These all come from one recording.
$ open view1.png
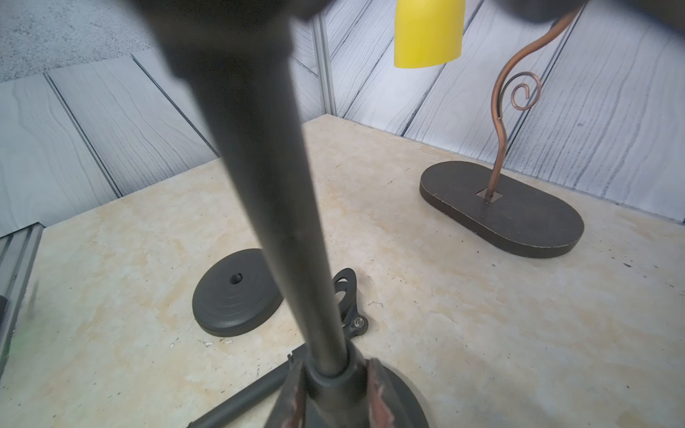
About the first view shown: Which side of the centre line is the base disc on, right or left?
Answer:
left
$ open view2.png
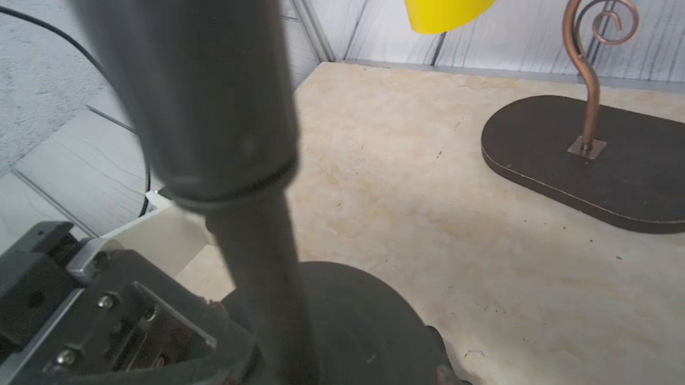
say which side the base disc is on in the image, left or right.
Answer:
right
